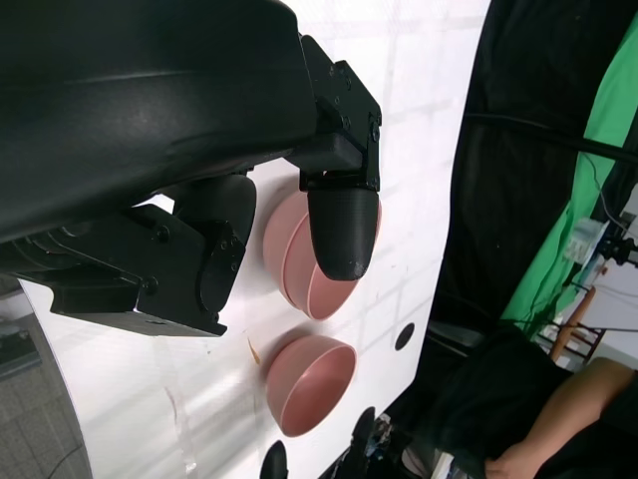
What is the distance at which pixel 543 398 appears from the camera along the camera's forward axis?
87.6cm

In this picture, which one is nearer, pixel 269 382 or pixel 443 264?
pixel 269 382

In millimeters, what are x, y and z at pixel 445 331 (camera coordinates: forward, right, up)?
(1021, 312, -239)

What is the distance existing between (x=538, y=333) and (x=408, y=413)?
0.523 meters

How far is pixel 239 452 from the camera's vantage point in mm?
482

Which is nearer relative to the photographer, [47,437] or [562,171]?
[562,171]

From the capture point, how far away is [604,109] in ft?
2.325

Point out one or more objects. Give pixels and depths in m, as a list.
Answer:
- single pink bowl (311,385): 0.498 m

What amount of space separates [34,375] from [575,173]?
4.366 ft

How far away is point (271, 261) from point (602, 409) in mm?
847

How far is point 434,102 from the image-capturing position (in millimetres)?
479

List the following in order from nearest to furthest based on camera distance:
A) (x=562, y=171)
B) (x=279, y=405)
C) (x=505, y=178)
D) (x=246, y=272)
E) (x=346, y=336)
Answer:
(x=246, y=272), (x=279, y=405), (x=346, y=336), (x=562, y=171), (x=505, y=178)

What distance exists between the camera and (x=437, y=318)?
107.9 centimetres

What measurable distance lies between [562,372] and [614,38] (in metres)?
0.704

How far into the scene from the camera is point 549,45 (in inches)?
28.27

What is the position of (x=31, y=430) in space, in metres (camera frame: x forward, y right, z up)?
(1.031, -0.772, -0.504)

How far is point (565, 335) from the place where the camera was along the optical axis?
3.608ft

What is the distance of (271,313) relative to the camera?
1.370ft
